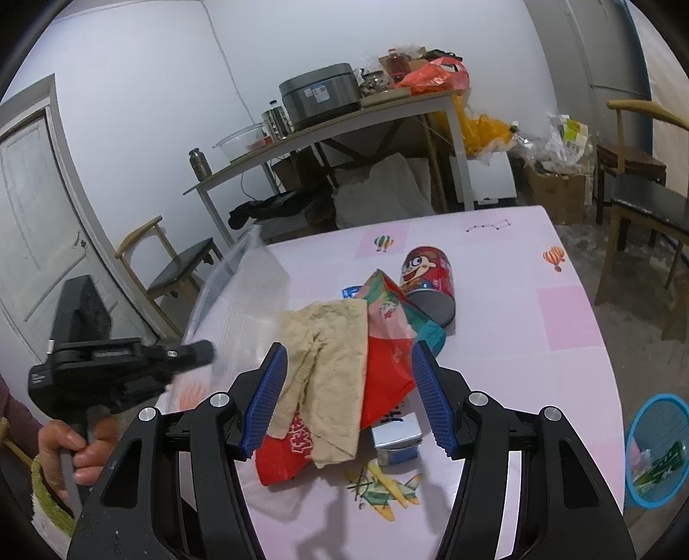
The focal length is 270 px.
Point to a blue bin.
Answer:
[654,448]

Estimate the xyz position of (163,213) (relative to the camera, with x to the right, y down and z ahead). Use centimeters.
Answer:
(-121.2, -45.1, 134.3)

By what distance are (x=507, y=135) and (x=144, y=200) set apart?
234.3 cm

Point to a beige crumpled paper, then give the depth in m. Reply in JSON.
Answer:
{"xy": [327, 357], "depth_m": 0.239}

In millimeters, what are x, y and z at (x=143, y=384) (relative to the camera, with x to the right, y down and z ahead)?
(-195, 95, 176)

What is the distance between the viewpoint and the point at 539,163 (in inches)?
40.52

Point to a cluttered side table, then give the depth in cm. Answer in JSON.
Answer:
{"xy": [327, 125], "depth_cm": 70.6}

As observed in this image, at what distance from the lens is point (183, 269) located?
1.10 m

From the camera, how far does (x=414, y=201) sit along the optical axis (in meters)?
1.31

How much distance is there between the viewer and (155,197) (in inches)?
50.33

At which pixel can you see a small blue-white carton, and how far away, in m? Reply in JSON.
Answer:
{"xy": [396, 439], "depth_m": 0.162}

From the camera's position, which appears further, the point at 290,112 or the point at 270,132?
the point at 270,132

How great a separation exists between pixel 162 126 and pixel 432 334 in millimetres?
2103

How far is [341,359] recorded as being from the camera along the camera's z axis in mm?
227

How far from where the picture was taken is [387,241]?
0.48 meters

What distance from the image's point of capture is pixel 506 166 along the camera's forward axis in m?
1.26

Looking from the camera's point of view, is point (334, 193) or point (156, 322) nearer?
point (334, 193)

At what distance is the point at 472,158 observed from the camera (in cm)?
133.0

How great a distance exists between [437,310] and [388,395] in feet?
0.39

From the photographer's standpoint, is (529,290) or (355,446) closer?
(355,446)

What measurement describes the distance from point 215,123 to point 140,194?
94.3cm
